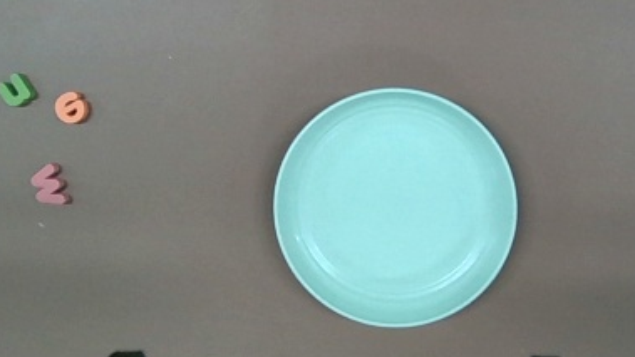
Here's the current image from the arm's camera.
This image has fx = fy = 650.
The real-world width of the plate at (394, 190) is close to 198 mm.
